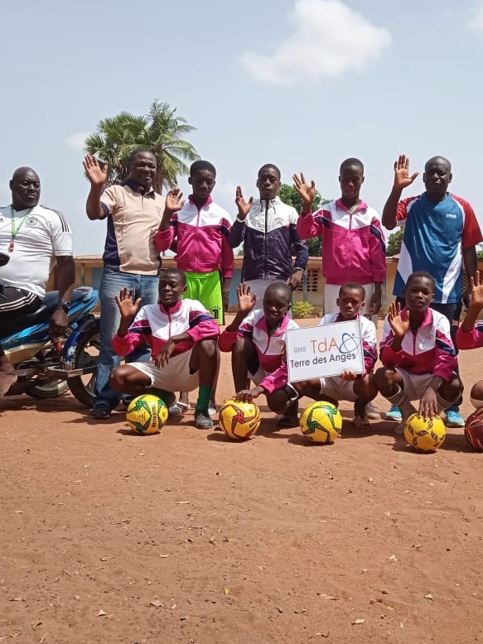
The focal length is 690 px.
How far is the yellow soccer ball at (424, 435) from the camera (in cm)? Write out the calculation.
Endpoints: (403, 432), (445, 432)
True size ≈ 32.9 cm
Apparent size = 445 - 403 = 42 px
Depth = focal length · true size / apparent size = 690 · 32.9 / 42 = 540.5 cm
